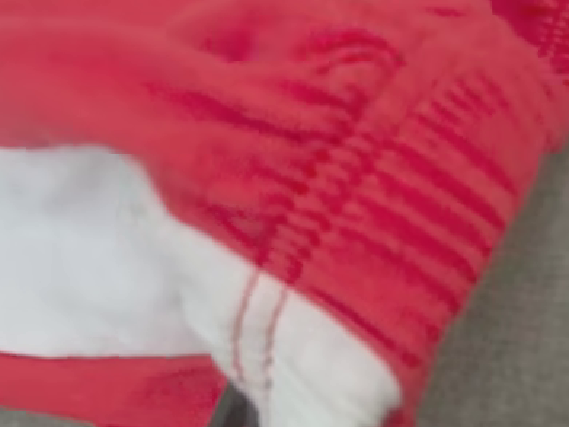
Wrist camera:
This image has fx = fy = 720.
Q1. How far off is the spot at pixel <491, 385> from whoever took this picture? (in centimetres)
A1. about 12.5 centimetres

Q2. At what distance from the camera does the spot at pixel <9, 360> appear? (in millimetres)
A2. about 139 millimetres

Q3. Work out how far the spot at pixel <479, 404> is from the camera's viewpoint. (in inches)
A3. about 4.9 inches

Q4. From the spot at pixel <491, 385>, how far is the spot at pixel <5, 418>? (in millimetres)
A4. about 101 millimetres

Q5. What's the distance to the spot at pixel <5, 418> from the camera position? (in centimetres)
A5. about 14.9 centimetres

